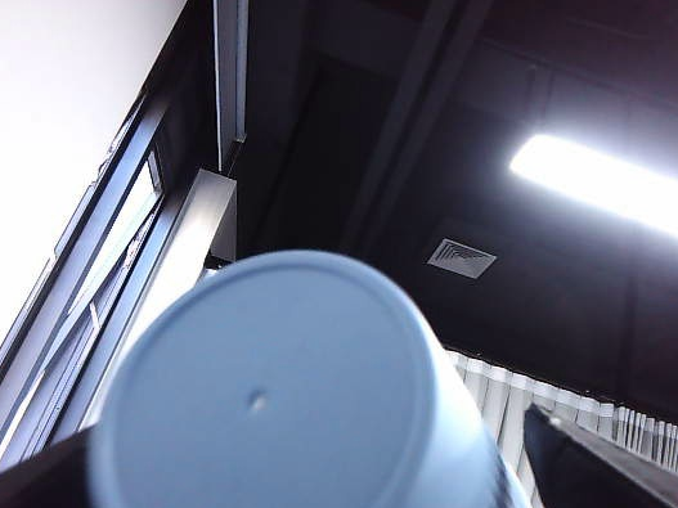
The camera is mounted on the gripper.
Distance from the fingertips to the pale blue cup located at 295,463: 4.9 centimeters.
